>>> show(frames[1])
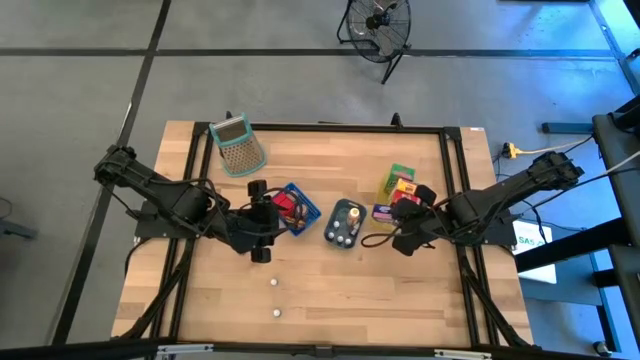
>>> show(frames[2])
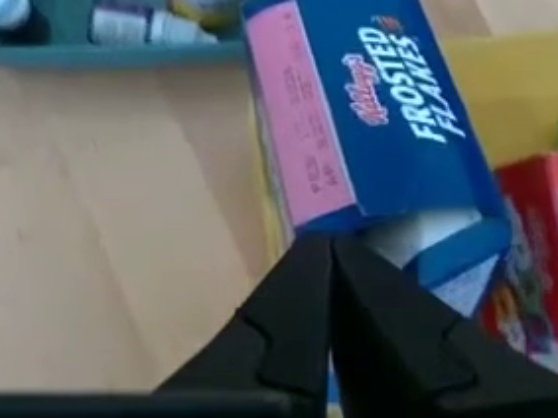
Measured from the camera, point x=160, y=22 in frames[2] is 0.240 m away.
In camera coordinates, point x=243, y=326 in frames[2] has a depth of 0.073 m.
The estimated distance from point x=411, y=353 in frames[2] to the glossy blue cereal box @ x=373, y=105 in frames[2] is 0.064 m.
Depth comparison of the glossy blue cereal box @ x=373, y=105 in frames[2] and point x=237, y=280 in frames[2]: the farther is point x=237, y=280 in frames[2].
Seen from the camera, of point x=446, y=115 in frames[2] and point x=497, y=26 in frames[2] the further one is point x=497, y=26 in frames[2].
